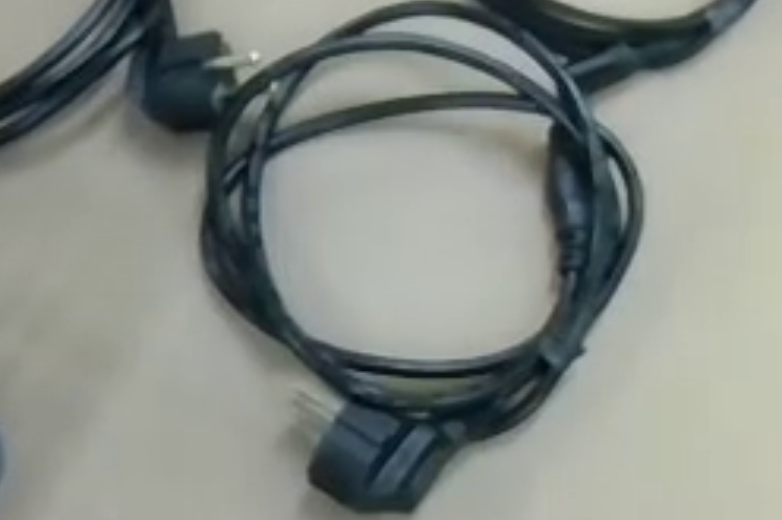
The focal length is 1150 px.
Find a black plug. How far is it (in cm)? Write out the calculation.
Pixel: (376, 458)
Edge pixels: (354, 508), (381, 410)
Span in pixels = √((381 - 354)² + (508 - 410)²) = 102 px
True span ≈ 3.2 cm
Distance from the camera = focal length × true span / span in pixels = 1150 × 3.2 / 102 = 36.1 cm
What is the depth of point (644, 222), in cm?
39.9
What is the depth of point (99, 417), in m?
0.403
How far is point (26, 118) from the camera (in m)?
0.422
